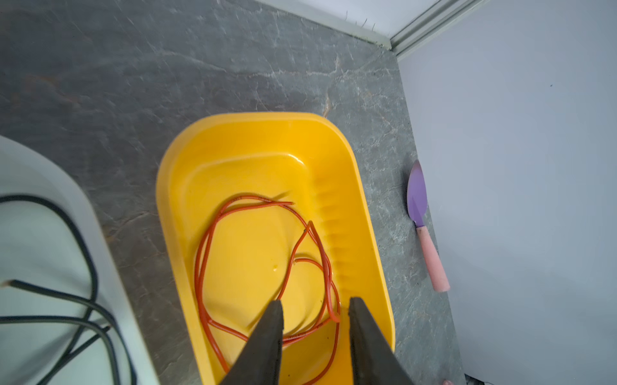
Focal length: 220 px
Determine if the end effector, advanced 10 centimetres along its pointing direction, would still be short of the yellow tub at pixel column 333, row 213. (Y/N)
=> Y
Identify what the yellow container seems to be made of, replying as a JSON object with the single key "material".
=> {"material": "plastic"}
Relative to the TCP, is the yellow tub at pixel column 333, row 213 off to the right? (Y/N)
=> Y
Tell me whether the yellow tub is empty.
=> No, there is a red cable or cord in it.
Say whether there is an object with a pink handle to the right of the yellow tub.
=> Yes, there is.
